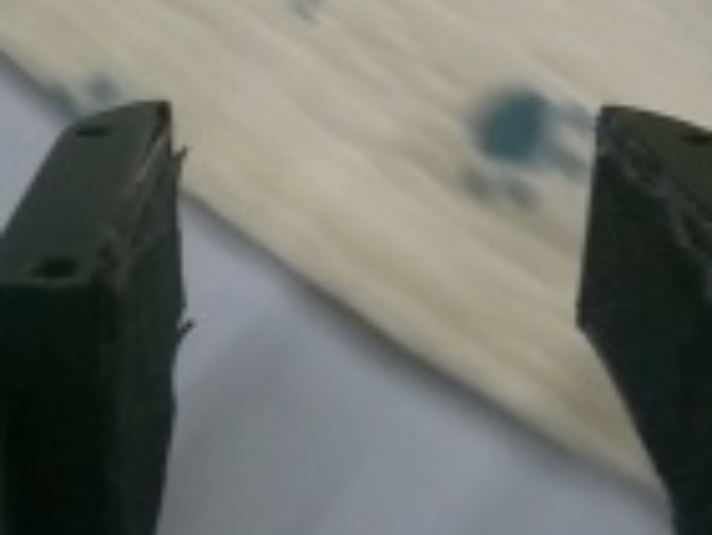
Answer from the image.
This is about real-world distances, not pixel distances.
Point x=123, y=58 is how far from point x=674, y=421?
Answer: 95 mm
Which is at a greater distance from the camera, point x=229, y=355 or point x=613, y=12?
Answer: Point x=613, y=12
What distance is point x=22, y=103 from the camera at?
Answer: 148 mm
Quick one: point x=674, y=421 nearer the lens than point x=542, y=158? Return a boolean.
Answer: True
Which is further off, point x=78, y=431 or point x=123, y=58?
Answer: Point x=123, y=58
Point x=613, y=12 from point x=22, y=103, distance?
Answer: 88 mm
